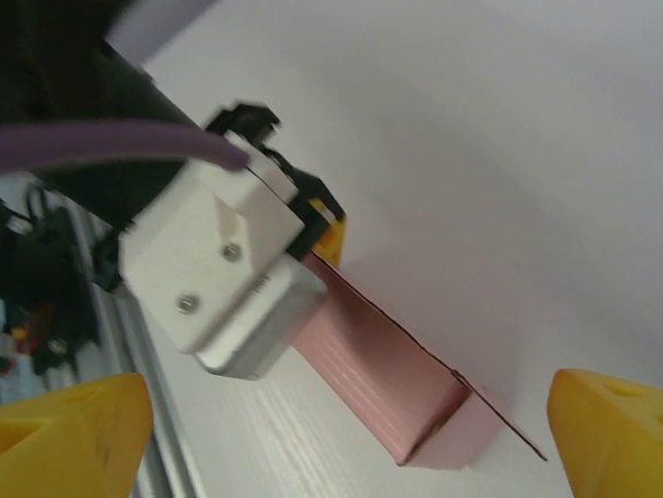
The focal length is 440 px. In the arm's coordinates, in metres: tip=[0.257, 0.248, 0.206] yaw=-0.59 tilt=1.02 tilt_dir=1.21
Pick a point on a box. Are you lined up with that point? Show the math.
Box: at (378, 375)
Where the gripper would land, going straight down: (423, 429)
Offset right in the picture ≈ -0.016 m
Offset up in the picture ≈ 0.020 m
Picture right, in the arm's axes = (cos(yaw), sin(yaw)) = (cos(-0.59), sin(-0.59)) = (0.831, -0.556)
Picture up, in the arm's axes = (-sin(yaw), cos(yaw)) = (0.556, 0.831)
Move = offset right × picture right + offset up × picture up = -0.016 × (0.831, -0.556) + 0.020 × (0.556, 0.831) = (-0.002, 0.026) m
Target = tip + move = (0.257, 0.248) + (-0.002, 0.026) = (0.255, 0.274) m
Length of the move = √((-0.002)² + 0.026²) = 0.026 m
Lined up (within 0.02 m)? 0.026 ≥ 0.02, so no
